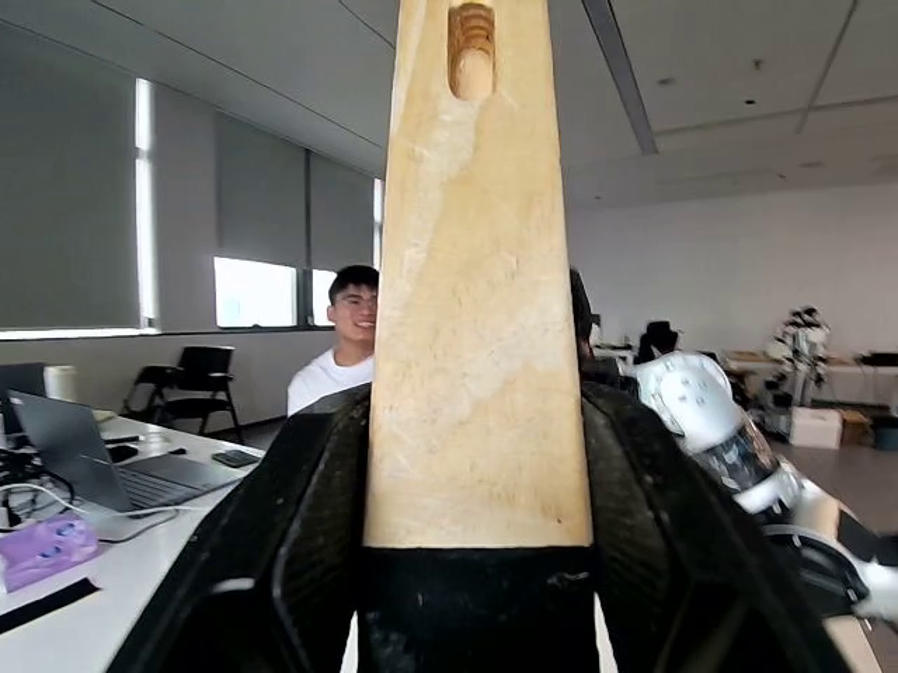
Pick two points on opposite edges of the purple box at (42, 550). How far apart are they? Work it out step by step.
Physical size ≈ 8.1 cm
Opposite edges: (32, 524), (52, 573)
Apparent size = √((52 - 32)² + (573 - 524)²) = 53 px
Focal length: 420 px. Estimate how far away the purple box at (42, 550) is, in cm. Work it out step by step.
Depth = focal length × physical size / apparent size = 420 × 8.1 / 53 = 64.2 cm
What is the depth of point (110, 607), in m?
0.567
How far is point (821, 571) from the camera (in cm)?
27.2
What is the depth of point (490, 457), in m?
0.072
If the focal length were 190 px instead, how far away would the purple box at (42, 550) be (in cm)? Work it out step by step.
Depth = focal length × physical size / apparent size = 190 × 8.1 / 53 = 29.0 cm
